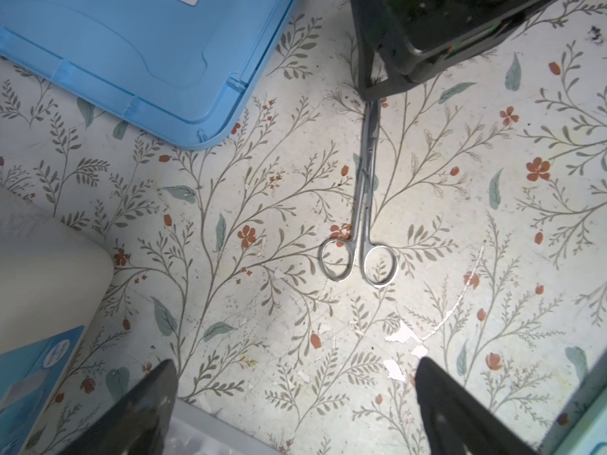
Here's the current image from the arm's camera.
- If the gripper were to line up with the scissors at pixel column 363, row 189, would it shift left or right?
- In this image, the scissors at pixel column 363, row 189 sits on the gripper's right.
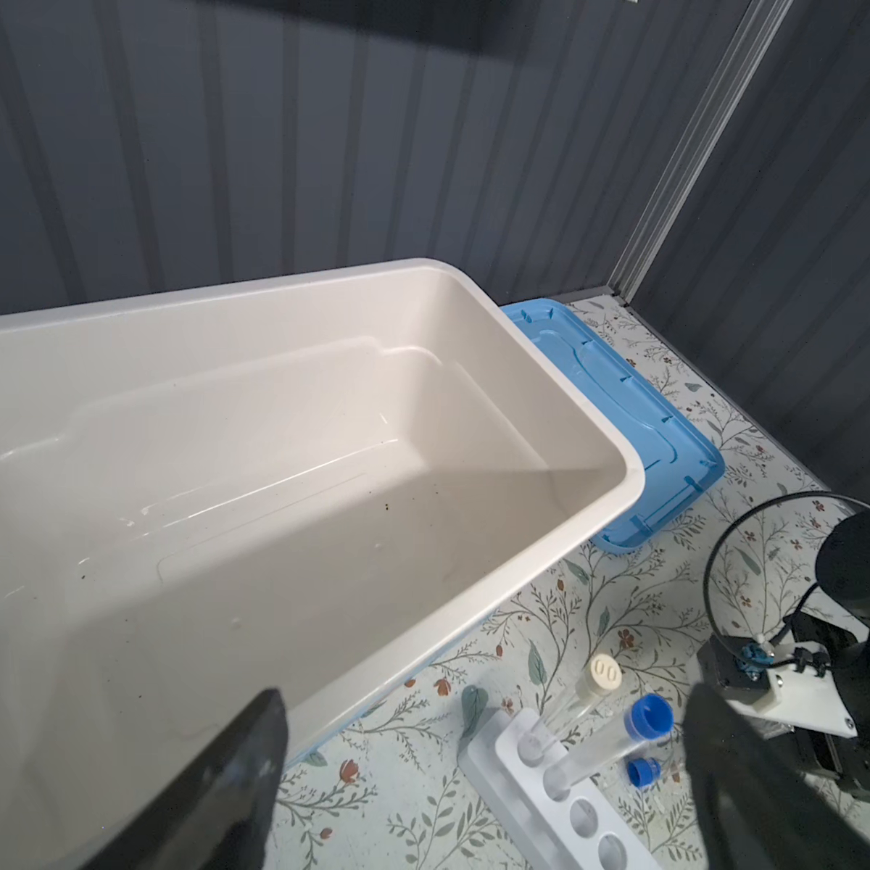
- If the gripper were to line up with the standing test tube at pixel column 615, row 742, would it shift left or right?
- In this image, the standing test tube at pixel column 615, row 742 sits on the gripper's right.
